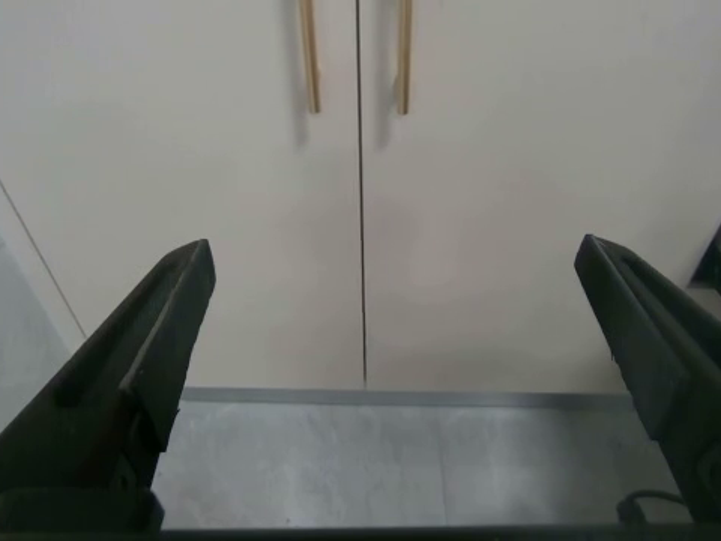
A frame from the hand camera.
more distant of the double cabinet doors at (364, 196) / the point at (194, 53): The double cabinet doors at (364, 196)
viewer distance to the point at (382, 39): 44 cm
Euclidean the point at (467, 371)–the double cabinet doors at (364, 196): 34 cm
depth reading for the point at (718, 108): 47 cm
the point at (568, 27) depth value: 43 cm
